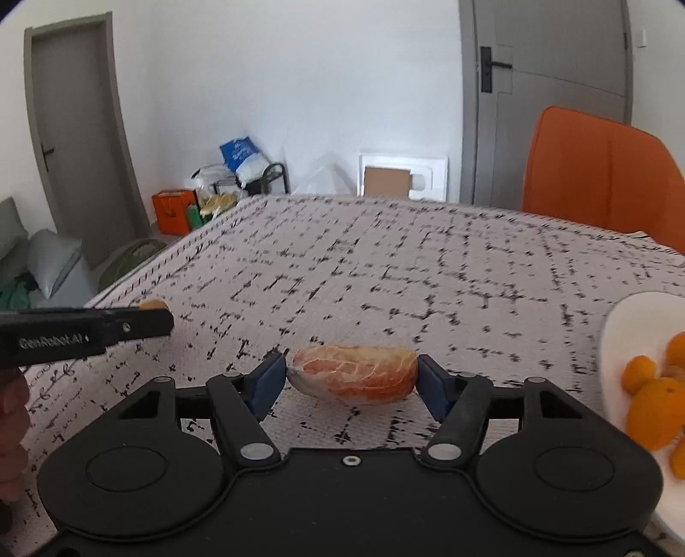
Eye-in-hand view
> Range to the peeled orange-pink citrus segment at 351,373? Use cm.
12.2 cm
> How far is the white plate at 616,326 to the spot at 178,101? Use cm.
245.4 cm
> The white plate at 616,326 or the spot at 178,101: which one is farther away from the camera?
the spot at 178,101
